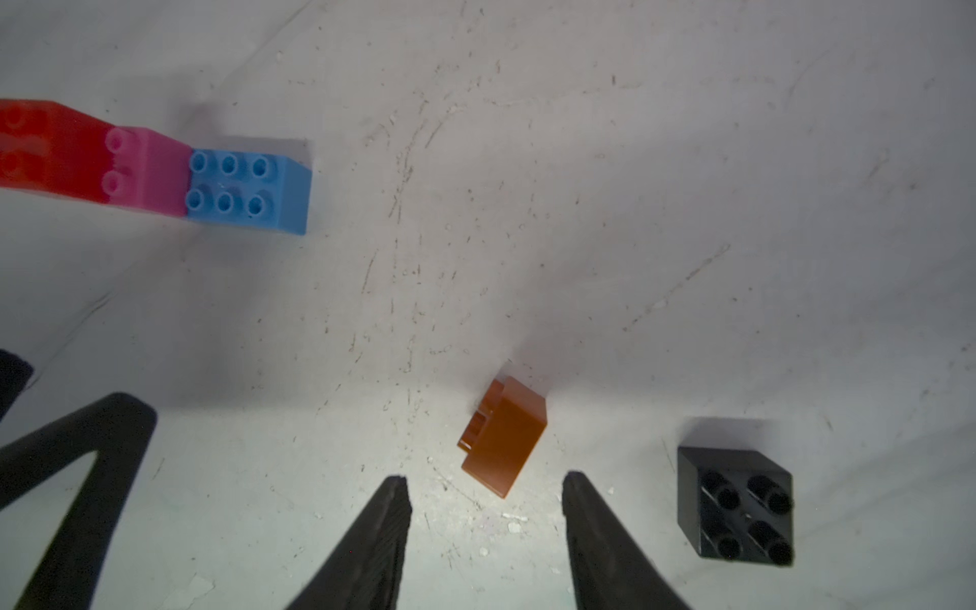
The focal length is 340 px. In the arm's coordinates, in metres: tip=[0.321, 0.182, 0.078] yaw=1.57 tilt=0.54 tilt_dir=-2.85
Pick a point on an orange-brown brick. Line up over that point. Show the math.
Orange-brown brick: pixel (504, 435)
Going straight down, the gripper lands at: (498, 449)
Gap right in the picture ≈ 0.002 m
Gap up in the picture ≈ 0.005 m
Picture right, in the arm's axes = (cos(yaw), sin(yaw)) = (cos(1.57), sin(1.57)) = (0.001, 1.000)
Picture up, in the arm's axes = (-sin(yaw), cos(yaw)) = (-1.000, 0.001)
Move = gap right × picture right + gap up × picture up = 0.002 × (0.001, 1.000) + 0.005 × (-1.000, 0.001) = (-0.005, 0.002) m
New position = tip + move = (0.321, 0.182) + (-0.005, 0.002) = (0.316, 0.184) m
Distance to move = √((-0.005)² + 0.002²) = 0.005 m
Lined up to begin with (within 0.02 m)? 0.005 < 0.02, so yes
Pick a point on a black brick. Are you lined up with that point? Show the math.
Black brick: pixel (736, 505)
Going straight down, the gripper lands at: (498, 449)
Gap right in the picture ≈ 0.084 m
Gap up in the picture ≈ -0.016 m
Picture right, in the arm's axes = (cos(yaw), sin(yaw)) = (cos(1.57), sin(1.57)) = (0.001, 1.000)
Picture up, in the arm's axes = (-sin(yaw), cos(yaw)) = (-1.000, 0.001)
Move = gap right × picture right + gap up × picture up = 0.084 × (0.001, 1.000) + (-0.016) × (-1.000, 0.001) = (0.016, 0.084) m
New position = tip + move = (0.321, 0.182) + (0.016, 0.084) = (0.337, 0.266) m
Distance to move = √(0.016² + 0.084²) = 0.086 m
Lined up (within 0.02 m)? 0.086 ≥ 0.02, so no
